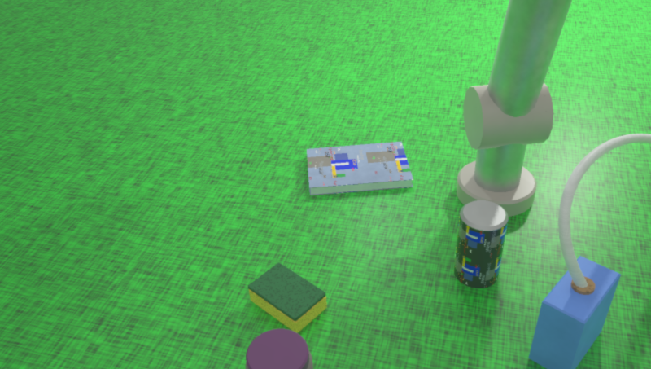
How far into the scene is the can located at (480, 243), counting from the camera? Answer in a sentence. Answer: In this image, the depth of the can located at (480, 243) is roughly 32.8 in.
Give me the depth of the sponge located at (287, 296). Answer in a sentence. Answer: The image puts the sponge located at (287, 296) at a depth of 33.6 in.
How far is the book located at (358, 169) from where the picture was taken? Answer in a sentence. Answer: The book located at (358, 169) lies at roughly 44.2 in from the camera.
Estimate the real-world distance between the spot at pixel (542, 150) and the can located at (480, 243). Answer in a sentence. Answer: Measured in 3D, the distance from the spot at pixel (542, 150) to the can located at (480, 243) is 16.7 in.
